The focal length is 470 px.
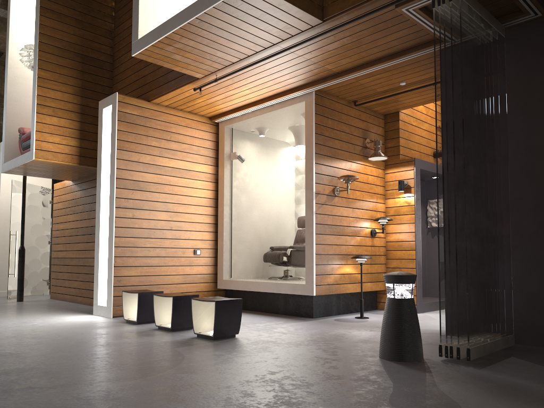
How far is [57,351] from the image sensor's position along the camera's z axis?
4.02 m

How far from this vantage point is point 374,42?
4923 mm

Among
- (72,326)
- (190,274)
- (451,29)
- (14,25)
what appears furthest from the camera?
(14,25)

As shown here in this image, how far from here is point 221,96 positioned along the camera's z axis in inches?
260

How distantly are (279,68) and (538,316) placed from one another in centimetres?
382

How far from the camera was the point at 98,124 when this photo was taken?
22.5 ft

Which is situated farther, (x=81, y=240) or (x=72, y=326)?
(x=81, y=240)

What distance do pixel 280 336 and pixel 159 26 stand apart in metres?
3.43

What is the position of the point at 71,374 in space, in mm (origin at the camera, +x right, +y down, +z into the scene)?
(-1376, 1013, 3237)

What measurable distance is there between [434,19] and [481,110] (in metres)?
0.86

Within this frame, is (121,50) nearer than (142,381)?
No

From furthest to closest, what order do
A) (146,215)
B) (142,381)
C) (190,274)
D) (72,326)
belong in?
(190,274) > (146,215) > (72,326) > (142,381)

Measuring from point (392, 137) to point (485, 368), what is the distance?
460 centimetres

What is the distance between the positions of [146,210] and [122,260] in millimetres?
787

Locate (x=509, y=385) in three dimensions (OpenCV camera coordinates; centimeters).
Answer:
(151, 100, 299)

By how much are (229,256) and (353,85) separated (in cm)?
322

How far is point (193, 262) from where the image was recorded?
724cm

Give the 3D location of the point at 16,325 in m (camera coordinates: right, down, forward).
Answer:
(-3.02, 1.16, 5.55)

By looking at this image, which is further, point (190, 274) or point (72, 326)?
point (190, 274)

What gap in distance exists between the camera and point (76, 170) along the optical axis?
7641 millimetres

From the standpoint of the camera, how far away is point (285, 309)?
6674 millimetres

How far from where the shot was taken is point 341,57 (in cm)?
529

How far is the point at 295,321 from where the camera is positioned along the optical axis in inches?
236
